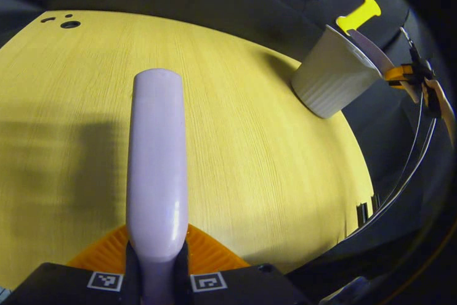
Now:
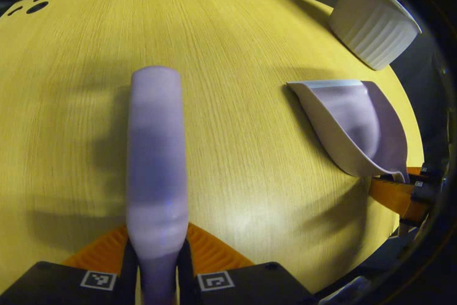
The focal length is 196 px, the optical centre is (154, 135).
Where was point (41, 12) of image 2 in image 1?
[71, 29]
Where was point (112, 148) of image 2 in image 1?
hidden
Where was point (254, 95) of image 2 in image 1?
[230, 120]
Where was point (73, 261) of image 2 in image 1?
on the gripper
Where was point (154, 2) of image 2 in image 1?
[165, 45]
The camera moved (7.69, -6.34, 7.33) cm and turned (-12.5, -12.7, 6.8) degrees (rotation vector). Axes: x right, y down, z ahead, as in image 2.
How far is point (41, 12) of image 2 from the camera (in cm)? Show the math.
Match in image 1: (71, 29)
Lens distortion: too large to triangulate
Depth by eye ≈ 30.3 cm
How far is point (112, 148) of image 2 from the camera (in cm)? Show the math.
Match in image 1: hidden, so can't triangulate
Depth by eye ≈ 19.2 cm
